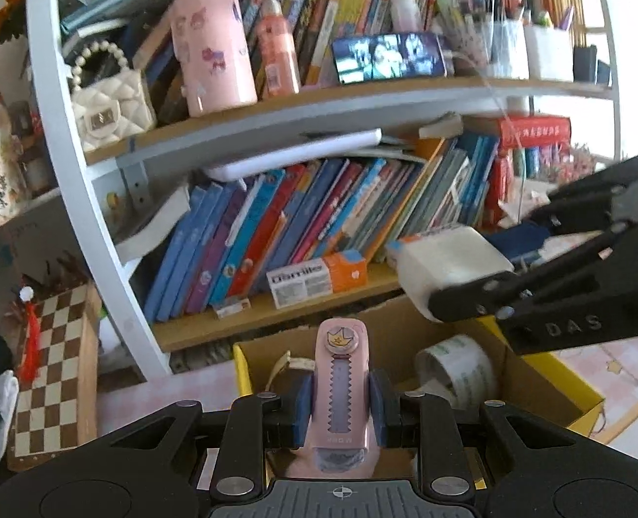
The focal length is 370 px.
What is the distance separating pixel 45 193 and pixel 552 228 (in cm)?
59.4

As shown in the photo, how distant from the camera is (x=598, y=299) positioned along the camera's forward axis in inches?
3.38

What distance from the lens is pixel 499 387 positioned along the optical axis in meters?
0.299

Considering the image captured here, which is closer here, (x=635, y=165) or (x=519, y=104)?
(x=635, y=165)

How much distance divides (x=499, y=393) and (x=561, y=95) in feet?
2.291

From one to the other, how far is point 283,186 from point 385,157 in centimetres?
16.0

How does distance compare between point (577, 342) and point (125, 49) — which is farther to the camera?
point (125, 49)

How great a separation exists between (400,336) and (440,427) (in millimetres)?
298

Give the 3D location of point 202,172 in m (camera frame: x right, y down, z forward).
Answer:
(-0.177, -0.133, 0.529)

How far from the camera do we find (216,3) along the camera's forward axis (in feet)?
1.098

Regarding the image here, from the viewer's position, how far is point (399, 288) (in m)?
0.574

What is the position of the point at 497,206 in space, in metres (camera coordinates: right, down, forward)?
(0.320, -0.100, 0.606)

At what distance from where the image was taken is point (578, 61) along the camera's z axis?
48.1 cm

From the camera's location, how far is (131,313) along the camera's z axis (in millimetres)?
445

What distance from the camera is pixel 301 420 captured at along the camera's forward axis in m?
0.095

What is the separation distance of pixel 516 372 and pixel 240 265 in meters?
0.409

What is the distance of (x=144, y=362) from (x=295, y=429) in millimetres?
469

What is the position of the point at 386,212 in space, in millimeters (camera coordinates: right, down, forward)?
(107, -75, 576)

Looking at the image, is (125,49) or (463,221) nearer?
(125,49)

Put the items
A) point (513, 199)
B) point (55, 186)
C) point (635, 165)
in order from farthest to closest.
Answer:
point (513, 199) > point (55, 186) > point (635, 165)

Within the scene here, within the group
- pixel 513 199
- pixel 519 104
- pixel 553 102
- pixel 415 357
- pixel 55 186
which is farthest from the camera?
pixel 519 104

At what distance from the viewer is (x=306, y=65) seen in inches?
18.49

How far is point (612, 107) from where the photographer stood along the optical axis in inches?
20.40
